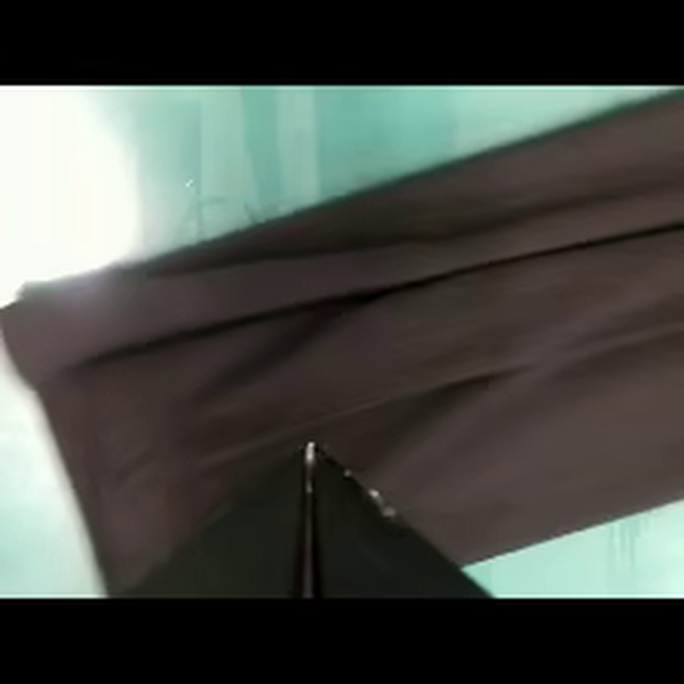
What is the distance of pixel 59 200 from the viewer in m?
0.25

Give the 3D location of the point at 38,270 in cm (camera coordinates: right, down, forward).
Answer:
(-9.6, -2.9, 25.0)

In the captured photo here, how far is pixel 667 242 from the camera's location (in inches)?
10.93

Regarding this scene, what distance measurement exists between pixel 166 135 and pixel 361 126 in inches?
2.67

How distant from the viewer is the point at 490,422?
28.6 cm

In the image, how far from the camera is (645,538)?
1.077 feet

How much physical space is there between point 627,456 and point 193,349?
18.3 cm

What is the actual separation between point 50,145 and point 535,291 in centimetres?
17.9

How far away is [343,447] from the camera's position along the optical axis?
0.28 m

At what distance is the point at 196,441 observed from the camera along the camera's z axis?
272 millimetres

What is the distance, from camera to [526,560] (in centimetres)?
31.9

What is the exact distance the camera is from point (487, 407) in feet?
0.93

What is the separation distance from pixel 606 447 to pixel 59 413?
0.22 metres

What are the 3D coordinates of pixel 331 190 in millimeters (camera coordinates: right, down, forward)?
(4, -58, 262)

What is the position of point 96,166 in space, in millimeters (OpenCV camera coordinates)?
(-75, -63, 246)

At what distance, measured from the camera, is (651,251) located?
0.28m

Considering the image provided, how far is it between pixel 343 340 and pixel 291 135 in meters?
0.07

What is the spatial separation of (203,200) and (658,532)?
246 millimetres
